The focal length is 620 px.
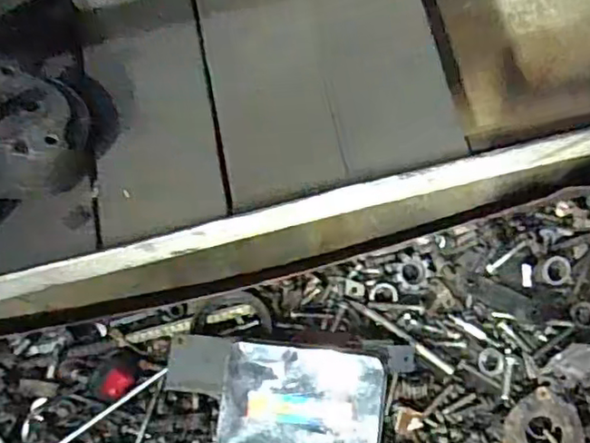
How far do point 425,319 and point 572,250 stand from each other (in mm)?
141

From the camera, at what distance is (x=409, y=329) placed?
1.652 feet

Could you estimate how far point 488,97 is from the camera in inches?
23.36

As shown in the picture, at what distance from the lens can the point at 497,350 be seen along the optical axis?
0.486 meters

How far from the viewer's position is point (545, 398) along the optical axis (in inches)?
17.95

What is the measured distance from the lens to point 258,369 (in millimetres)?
482

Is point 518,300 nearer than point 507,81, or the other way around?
point 518,300

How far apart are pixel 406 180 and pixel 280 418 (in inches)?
8.15

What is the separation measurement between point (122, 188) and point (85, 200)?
2.8cm

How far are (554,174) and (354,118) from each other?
208 millimetres

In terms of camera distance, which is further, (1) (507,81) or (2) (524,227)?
(1) (507,81)

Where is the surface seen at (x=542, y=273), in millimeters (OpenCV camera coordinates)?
(206, 44, 496)

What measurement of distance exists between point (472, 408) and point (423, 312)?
0.282ft

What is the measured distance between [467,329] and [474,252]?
2.66 inches

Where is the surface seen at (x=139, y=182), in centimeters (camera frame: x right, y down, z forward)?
(-11.3, -2.7, 47.3)

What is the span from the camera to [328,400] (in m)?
0.471

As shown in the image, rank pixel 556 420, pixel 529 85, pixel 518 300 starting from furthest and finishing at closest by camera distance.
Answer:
pixel 529 85, pixel 518 300, pixel 556 420

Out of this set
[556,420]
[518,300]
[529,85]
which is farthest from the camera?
[529,85]

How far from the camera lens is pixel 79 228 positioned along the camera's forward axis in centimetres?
47.9

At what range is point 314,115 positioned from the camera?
467mm

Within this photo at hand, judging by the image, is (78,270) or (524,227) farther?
(524,227)

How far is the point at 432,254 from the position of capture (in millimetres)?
515

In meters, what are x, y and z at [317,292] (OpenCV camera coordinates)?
(0.021, 0.062, 0.531)
